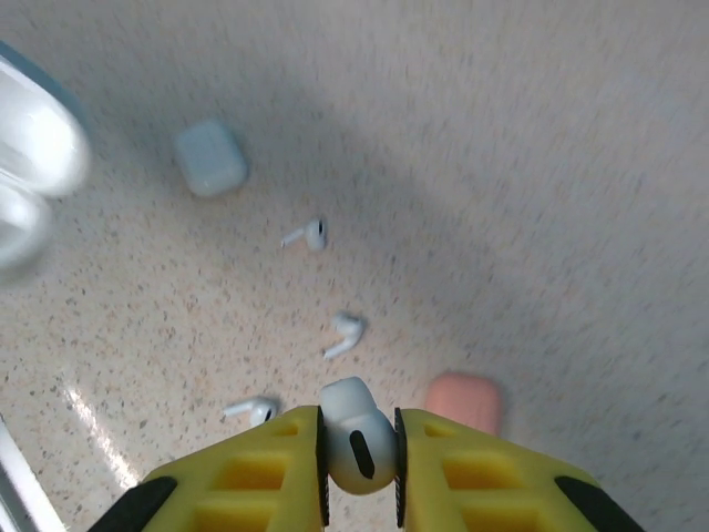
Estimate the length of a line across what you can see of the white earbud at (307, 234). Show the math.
Real size: about 2.7 cm
Edges: (289, 234), (326, 234)
Size in the image = 326 - 289 = 37 px
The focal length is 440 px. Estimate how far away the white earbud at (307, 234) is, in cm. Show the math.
Distance from the camera = focal length * real size / size in the image = 440 * 2.7 / 37 = 32.1 cm
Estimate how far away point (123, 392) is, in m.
0.271
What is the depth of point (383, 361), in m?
0.280
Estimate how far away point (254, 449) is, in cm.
7.1
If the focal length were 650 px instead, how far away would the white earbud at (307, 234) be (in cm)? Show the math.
Distance from the camera = focal length * real size / size in the image = 650 * 2.7 / 37 = 47.4 cm
